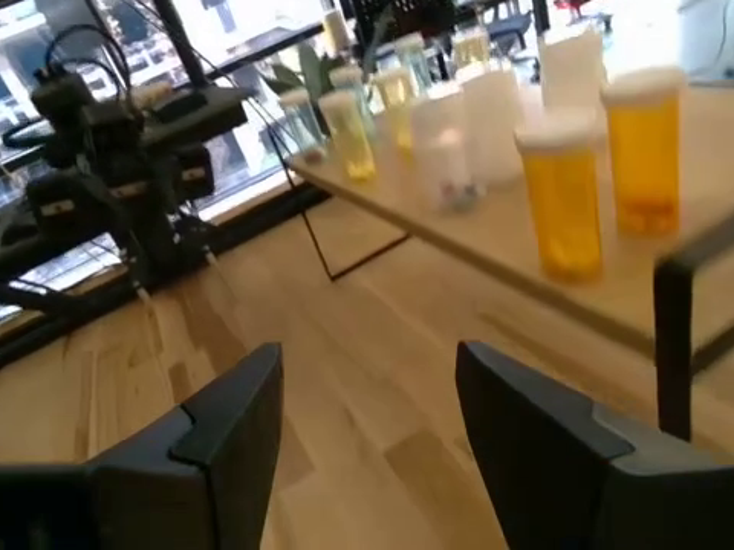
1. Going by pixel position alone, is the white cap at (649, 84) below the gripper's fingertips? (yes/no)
No.
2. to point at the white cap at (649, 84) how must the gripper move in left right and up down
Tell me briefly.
Adjust 10.5 cm to the right and 5.8 cm up.
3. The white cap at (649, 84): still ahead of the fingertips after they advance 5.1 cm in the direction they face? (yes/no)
yes
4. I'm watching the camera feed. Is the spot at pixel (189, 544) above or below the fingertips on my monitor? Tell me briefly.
The spot at pixel (189, 544) appears below the fingertips in the frame.
